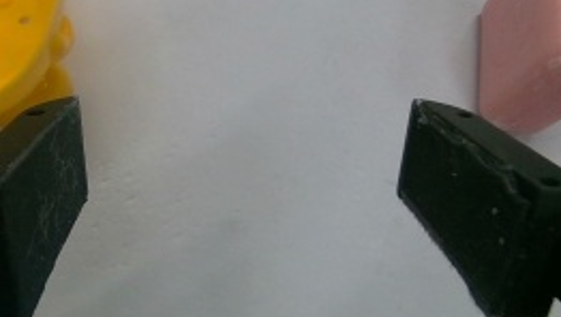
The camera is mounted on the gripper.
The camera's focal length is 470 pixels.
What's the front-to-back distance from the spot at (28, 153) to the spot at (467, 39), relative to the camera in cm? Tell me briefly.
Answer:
Around 17.0 centimetres deeper.
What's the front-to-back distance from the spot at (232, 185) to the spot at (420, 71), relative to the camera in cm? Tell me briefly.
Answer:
Around 4.8 centimetres deeper.
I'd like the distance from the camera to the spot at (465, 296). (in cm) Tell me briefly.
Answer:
Close to 18.8 centimetres.
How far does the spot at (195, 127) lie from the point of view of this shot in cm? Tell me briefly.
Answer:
Maybe 18.9 centimetres.
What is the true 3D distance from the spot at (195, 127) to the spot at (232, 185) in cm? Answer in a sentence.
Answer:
They're about 2.9 centimetres apart.
